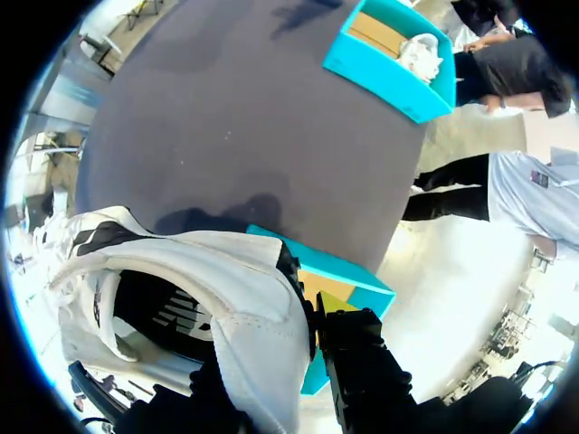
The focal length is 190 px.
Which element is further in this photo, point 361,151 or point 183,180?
point 361,151

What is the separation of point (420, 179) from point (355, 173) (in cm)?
107.0

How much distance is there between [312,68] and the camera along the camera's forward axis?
339mm

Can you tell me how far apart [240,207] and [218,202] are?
49mm

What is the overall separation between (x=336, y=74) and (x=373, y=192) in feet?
0.99

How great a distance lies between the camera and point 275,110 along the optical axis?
35.0cm

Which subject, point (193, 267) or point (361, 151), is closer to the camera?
point (193, 267)

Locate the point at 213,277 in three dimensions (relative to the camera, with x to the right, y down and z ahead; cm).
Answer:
(-3.7, 2.3, 7.2)

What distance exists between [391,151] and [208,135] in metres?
0.42

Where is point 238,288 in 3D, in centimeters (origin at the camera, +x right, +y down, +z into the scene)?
(-2.7, 2.8, 7.3)

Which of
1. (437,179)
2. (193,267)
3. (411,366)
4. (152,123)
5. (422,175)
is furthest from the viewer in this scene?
(411,366)

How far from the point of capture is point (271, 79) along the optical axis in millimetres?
332

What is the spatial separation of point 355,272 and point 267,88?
0.43 m

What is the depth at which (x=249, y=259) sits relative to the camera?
9.9 centimetres

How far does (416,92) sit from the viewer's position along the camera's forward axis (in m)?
0.29

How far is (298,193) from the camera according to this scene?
0.39 m

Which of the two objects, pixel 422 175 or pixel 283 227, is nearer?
pixel 283 227

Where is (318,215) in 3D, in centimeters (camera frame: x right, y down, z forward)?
(3.6, -1.4, 40.6)

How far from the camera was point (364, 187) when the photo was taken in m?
0.41

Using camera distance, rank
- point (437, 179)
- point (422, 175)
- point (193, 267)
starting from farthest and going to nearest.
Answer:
point (422, 175), point (437, 179), point (193, 267)

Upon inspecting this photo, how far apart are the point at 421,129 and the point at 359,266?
414mm

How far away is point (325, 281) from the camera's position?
433 millimetres

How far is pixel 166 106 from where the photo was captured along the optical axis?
0.983 feet
